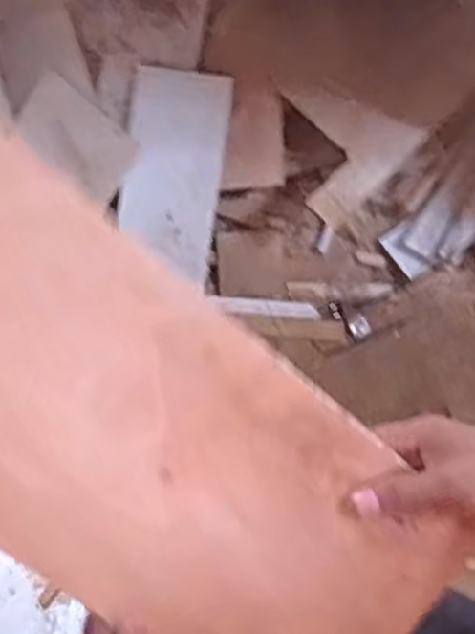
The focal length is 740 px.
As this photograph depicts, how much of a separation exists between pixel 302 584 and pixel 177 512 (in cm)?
9.9

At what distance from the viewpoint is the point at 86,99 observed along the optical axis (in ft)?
4.837

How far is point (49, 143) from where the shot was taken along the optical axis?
1450 mm

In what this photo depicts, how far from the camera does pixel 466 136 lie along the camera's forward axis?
1.455 m

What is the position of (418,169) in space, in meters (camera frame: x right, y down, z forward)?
(0.367, -0.296, 1.577)

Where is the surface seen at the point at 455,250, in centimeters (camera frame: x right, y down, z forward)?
(42.9, -12.7, 151.6)

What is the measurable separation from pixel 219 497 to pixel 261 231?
110.8cm

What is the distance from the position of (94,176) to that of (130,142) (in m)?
0.097

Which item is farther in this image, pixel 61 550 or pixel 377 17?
pixel 377 17

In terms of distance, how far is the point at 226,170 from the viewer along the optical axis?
4.926 feet

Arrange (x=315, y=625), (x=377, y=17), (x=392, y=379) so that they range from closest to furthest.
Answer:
(x=315, y=625) < (x=377, y=17) < (x=392, y=379)

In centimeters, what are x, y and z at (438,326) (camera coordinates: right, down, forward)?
(40.1, 2.4, 152.1)

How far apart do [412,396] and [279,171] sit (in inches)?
20.44

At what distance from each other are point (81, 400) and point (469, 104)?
1.145m

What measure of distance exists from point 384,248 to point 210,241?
1.163ft

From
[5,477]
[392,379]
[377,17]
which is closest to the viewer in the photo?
[5,477]

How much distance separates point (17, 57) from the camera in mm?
1476

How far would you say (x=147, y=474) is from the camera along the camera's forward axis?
1.459 ft

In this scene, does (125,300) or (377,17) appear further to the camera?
(377,17)

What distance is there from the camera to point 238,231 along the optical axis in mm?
1521

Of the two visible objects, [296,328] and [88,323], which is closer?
[88,323]

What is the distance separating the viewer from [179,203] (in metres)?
1.464

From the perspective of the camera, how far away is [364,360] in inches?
59.69
